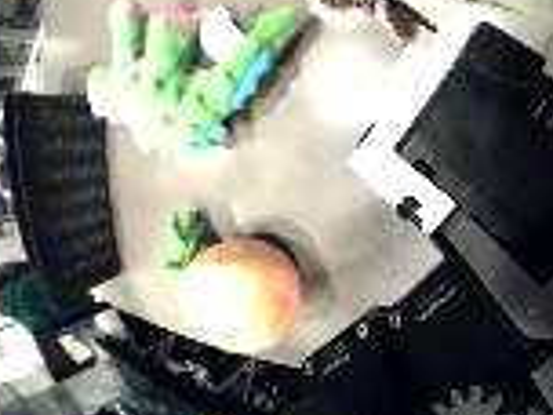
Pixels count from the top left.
> Along the viewing direction, how far away is point [318, 158] (cm)?
19.6
> Which is farther out, point [212, 260] or point [150, 260]?
point [150, 260]
> Which one is farther, camera-wise: point [336, 100] or point [398, 52]?
point [336, 100]
> Tell me how far into the scene point [85, 52] sits, measured from the camera. Answer in cm.
38.9
> Could you work out the distance between point [336, 100] and point [427, 245] (cm)?
11.8
